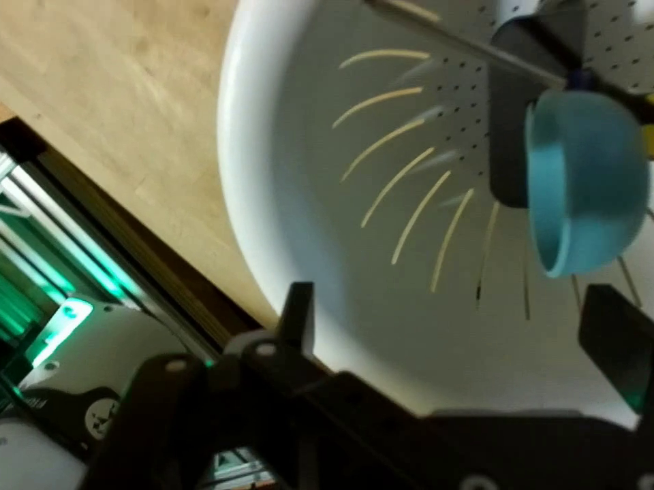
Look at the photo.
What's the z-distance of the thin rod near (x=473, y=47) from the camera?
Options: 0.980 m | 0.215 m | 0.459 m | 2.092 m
0.215 m
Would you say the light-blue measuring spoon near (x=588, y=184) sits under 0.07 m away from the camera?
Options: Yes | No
No
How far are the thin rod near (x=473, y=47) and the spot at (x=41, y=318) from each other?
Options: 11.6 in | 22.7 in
22.7 in
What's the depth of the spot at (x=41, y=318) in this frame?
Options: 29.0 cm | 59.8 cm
59.8 cm
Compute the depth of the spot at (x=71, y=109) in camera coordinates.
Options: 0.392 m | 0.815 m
0.392 m
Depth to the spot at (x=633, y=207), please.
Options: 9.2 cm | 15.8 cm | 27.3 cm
15.8 cm
